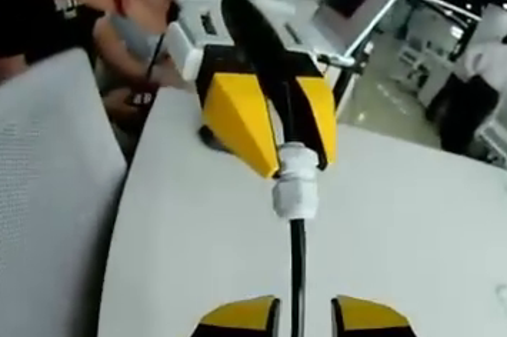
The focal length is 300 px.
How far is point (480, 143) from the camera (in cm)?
263.3
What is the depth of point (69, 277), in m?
0.209
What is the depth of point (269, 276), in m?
0.306
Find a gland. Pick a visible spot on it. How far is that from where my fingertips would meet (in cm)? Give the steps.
Where the fingertips would meet: pixel (303, 291), depth ≈ 12.5 cm
Gland: pixel (296, 187), depth ≈ 12.5 cm
Ahead = object depth − fingertip depth = 12.5 − 12.5 = 0.0 cm
Right of the fingertips ≈ -0.3 cm
Down from the fingertips ≈ -4.8 cm
Distance = √(ahead² + right² + down²) = √(0.0² + (-0.3)² + (-4.8)²) = 4.8 cm
